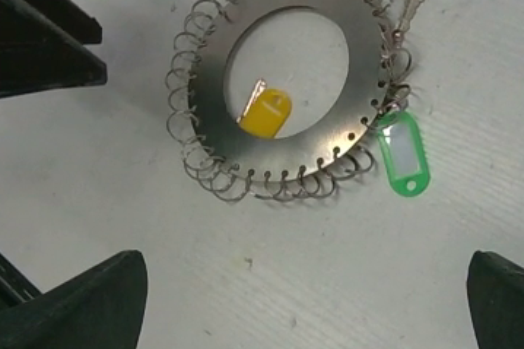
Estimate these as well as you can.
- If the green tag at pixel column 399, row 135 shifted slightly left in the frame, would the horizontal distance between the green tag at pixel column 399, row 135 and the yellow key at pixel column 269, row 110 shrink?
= yes
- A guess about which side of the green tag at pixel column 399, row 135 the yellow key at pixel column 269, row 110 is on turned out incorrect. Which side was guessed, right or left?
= right
